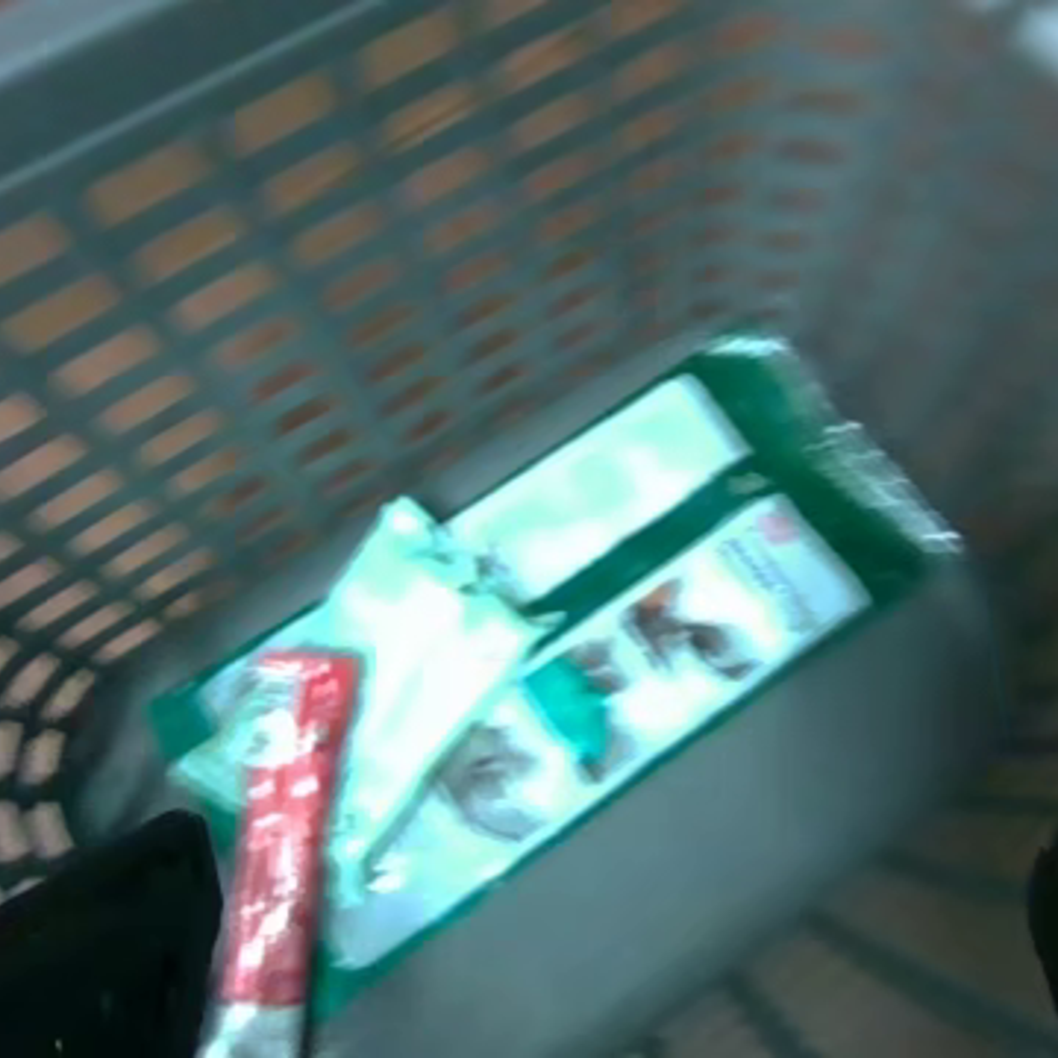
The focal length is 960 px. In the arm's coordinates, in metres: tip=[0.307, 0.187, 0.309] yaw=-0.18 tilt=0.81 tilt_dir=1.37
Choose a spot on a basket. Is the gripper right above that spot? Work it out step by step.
Basket: pixel (230, 265)
Where the gripper would land: (597, 881)
Error right in the picture ≈ -0.108 m
Error up in the picture ≈ 0.164 m
Picture right, in the arm's axes = (cos(yaw), sin(yaw)) = (cos(-0.18), sin(-0.18)) = (0.984, -0.179)
Picture up, in the arm's axes = (-sin(yaw), cos(yaw)) = (0.179, 0.984)
Move = error right · picture right + error up · picture up = -0.108 · (0.984, -0.179) + 0.164 · (0.179, 0.984) = (-0.077, 0.181) m
Target = tip + move = (0.307, 0.187) + (-0.077, 0.181) = (0.230, 0.368) m
Length of the move = √((-0.077)² + 0.181²) = 0.197 m
Lined up (within 0.02 m)? 0.197 ≥ 0.02, so no
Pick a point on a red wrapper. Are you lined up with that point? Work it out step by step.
Red wrapper: pixel (301, 733)
Where the gripper would land: (597, 881)
Error right in the picture ≈ -0.107 m
Error up in the picture ≈ 0.049 m
Picture right, in the arm's axes = (cos(yaw), sin(yaw)) = (cos(-0.18), sin(-0.18)) = (0.984, -0.179)
Picture up, in the arm's axes = (-sin(yaw), cos(yaw)) = (0.179, 0.984)
Move = error right · picture right + error up · picture up = -0.107 · (0.984, -0.179) + 0.049 · (0.179, 0.984) = (-0.097, 0.067) m
Target = tip + move = (0.307, 0.187) + (-0.097, 0.067) = (0.210, 0.254) m
Length of the move = √((-0.097)² + 0.067²) = 0.118 m
Lined up (within 0.02 m)? 0.118 ≥ 0.02, so no
